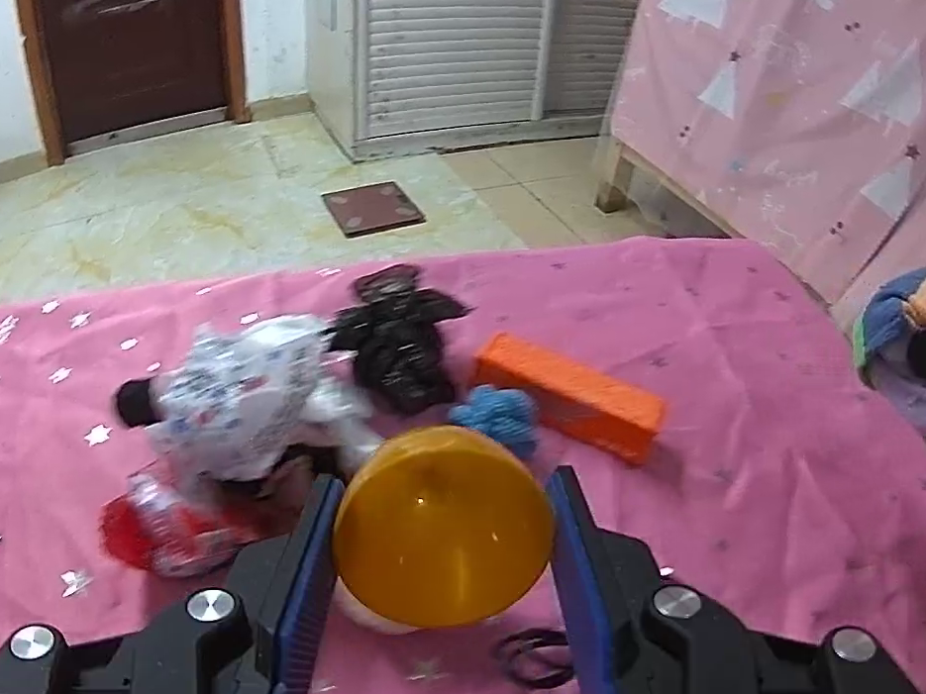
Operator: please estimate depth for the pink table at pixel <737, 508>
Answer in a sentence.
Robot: The pink table at pixel <737, 508> lies at roughly 252 millimeters from the camera.
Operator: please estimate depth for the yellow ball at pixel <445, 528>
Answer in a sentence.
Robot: The yellow ball at pixel <445, 528> lies at roughly 105 millimeters from the camera.
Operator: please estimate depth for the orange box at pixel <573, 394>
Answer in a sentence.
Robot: The orange box at pixel <573, 394> lies at roughly 270 millimeters from the camera.
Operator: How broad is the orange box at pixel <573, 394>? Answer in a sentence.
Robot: A gripper closing on the orange box at pixel <573, 394> needs an opening of about 33 millimeters.
